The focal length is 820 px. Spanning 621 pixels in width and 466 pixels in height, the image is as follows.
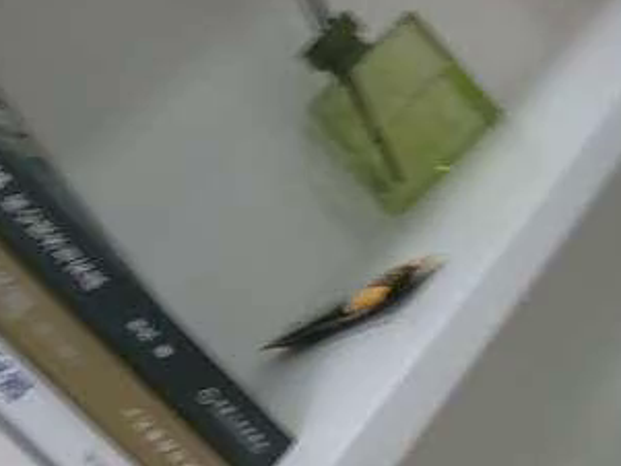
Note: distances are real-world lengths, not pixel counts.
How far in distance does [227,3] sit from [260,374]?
0.26 metres

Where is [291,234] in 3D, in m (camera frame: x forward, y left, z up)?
(0.519, 0.012, -0.001)

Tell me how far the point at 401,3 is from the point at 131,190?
26.1cm

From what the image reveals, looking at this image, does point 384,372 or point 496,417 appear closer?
point 384,372

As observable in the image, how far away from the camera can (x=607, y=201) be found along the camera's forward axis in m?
0.65

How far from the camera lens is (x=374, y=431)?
9.75 inches

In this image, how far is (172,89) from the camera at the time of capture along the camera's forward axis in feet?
1.68

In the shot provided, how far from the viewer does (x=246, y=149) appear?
522mm

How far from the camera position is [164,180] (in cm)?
49.1

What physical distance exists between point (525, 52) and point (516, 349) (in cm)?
23.7

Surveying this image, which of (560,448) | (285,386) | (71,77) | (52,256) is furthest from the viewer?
(560,448)

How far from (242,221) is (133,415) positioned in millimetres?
254

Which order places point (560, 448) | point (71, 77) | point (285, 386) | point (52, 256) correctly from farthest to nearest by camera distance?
1. point (560, 448)
2. point (71, 77)
3. point (285, 386)
4. point (52, 256)

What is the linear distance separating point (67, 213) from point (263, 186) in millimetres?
249

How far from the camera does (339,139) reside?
1.636 ft

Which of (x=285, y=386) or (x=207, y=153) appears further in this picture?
(x=207, y=153)

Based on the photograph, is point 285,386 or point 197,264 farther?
point 197,264

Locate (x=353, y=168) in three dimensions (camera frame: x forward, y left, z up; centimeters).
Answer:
(51.3, -2.6, 4.0)

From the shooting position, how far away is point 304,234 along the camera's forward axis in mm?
523

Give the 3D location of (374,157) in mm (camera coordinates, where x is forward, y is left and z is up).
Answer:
(500, -38, 45)

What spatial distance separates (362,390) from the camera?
0.28m

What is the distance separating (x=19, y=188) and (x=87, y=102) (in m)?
0.23

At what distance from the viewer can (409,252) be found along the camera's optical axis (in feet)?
1.33
